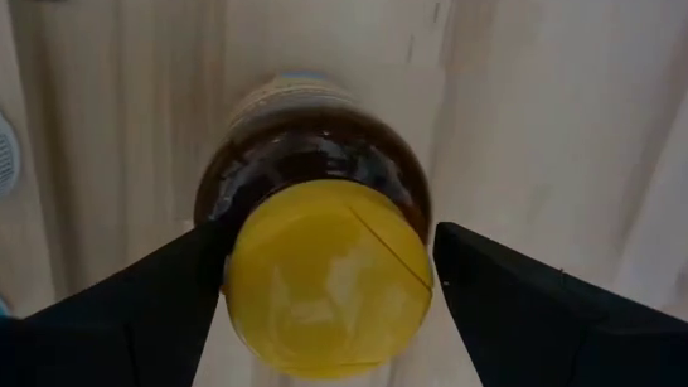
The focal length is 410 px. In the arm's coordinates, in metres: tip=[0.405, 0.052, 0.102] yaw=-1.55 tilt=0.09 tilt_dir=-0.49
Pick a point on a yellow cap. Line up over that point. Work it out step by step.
Yellow cap: at (329, 272)
Spot straight below the gripper: (337, 243)
Offset right in the image ≈ -0.005 m
Offset up in the image ≈ 0.004 m
Image right, in the arm's axes = (cos(yaw), sin(yaw)) = (cos(-1.55), sin(-1.55)) = (0.021, -1.000)
Image up, in the arm's axes = (-sin(yaw), cos(yaw)) = (1.000, 0.021)
Move = offset right × image right + offset up × image up = -0.005 × (0.021, -1.000) + 0.004 × (1.000, 0.021) = (0.004, 0.005) m
Target = tip + move = (0.405, 0.052) + (0.004, 0.005) = (0.409, 0.057) m
Length of the move = √(0.004² + 0.005²) = 0.006 m
Lined up to begin with (within 0.02 m)? 0.006 < 0.02, so yes
